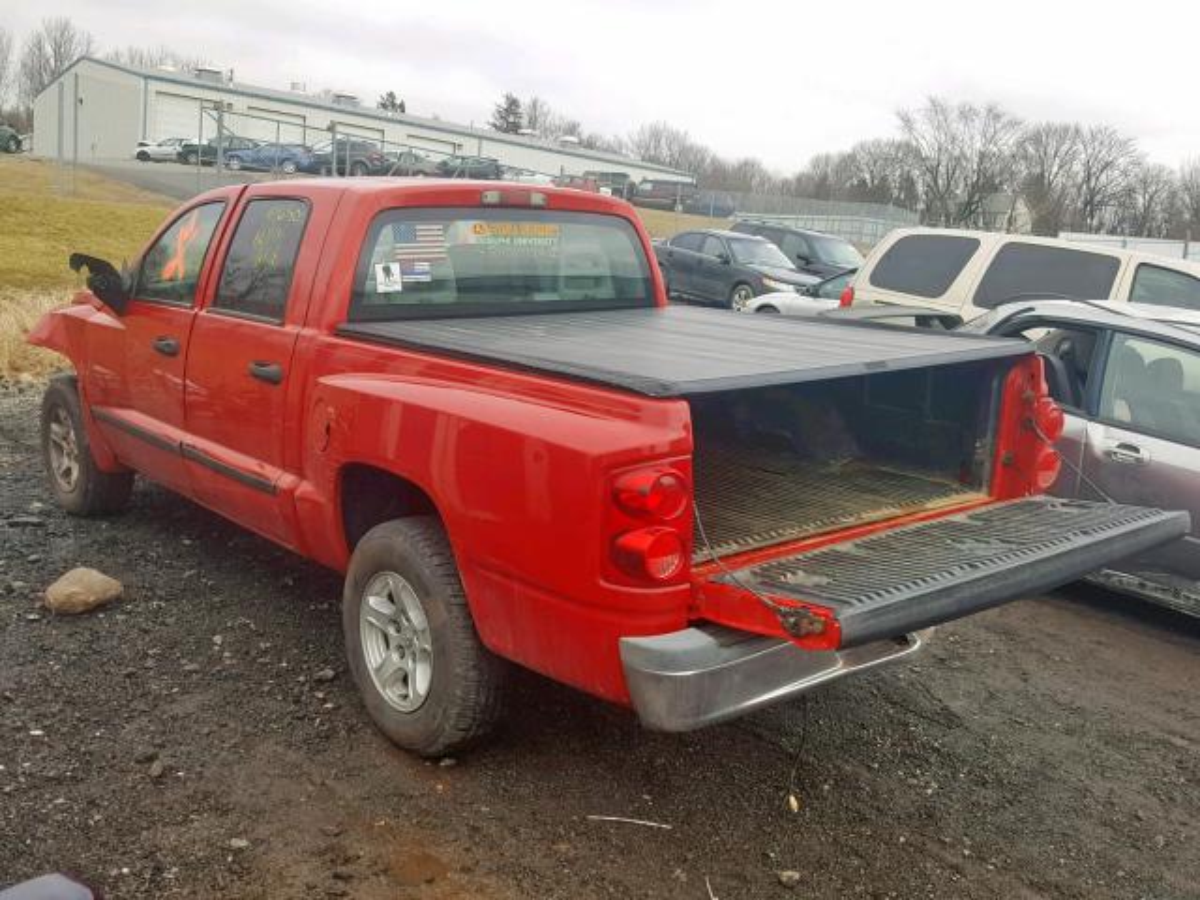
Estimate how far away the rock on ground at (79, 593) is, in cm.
480.1
